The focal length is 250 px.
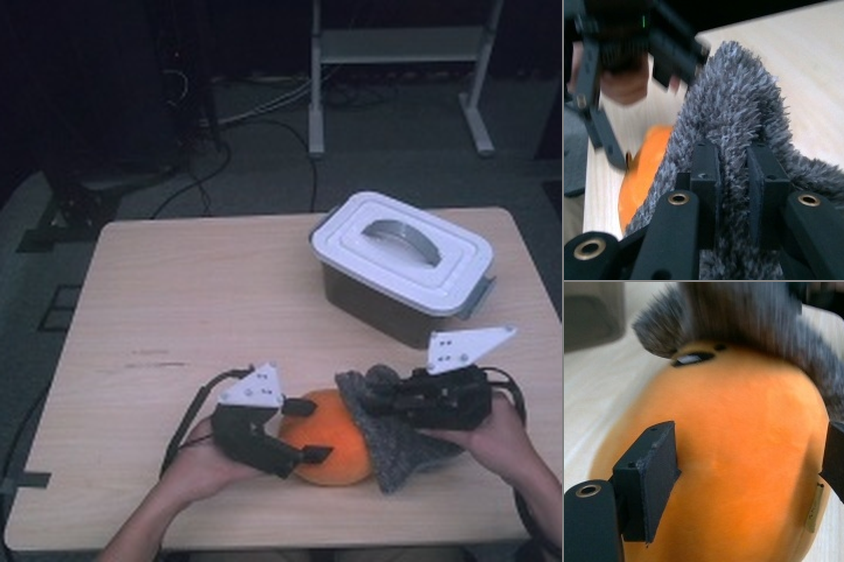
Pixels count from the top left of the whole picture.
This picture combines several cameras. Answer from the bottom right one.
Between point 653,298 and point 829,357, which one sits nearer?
point 829,357

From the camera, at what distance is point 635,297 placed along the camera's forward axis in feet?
1.207

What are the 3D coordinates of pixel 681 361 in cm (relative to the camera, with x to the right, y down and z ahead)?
(-1.2, -3.2, 13.6)

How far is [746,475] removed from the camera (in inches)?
3.57

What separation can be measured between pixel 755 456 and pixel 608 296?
0.819 ft

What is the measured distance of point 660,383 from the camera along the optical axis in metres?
0.129

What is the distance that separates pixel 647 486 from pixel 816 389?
0.343 feet

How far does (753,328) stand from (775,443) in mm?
62

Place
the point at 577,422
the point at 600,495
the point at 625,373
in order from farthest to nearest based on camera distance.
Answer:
the point at 625,373
the point at 577,422
the point at 600,495

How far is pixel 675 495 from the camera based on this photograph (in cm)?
9.4

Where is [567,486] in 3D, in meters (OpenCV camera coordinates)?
(-0.093, 0.045, 0.183)

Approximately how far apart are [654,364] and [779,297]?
190 millimetres

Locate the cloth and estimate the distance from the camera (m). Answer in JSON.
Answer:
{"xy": [755, 322], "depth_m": 0.119}

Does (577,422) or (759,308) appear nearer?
(759,308)

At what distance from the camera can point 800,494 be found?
9.1 cm

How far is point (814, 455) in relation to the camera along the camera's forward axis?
9.6cm

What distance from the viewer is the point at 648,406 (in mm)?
122

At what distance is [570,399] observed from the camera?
9.27 inches
